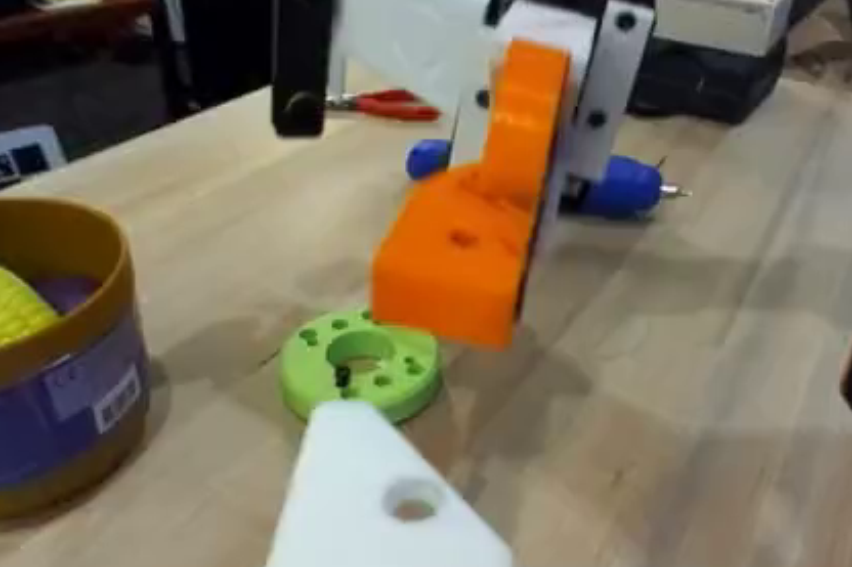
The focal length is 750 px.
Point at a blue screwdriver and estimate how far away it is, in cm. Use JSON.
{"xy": [631, 189], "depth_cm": 57.3}
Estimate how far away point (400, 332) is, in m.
0.429
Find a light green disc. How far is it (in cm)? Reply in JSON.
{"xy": [386, 355], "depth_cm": 42.9}
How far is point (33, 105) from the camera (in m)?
2.984
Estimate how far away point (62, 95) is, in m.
3.081
